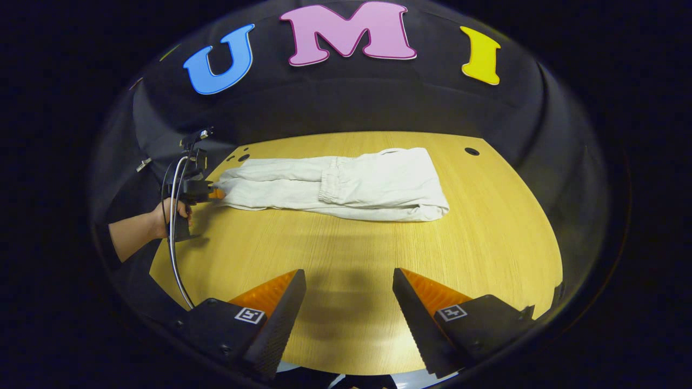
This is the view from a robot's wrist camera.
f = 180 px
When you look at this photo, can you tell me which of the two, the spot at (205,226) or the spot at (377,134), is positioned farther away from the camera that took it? the spot at (377,134)
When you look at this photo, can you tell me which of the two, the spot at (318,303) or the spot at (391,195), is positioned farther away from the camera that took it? the spot at (391,195)
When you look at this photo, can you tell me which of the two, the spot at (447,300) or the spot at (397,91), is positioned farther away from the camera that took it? the spot at (397,91)
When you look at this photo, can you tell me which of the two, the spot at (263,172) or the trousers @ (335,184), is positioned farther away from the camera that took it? the spot at (263,172)
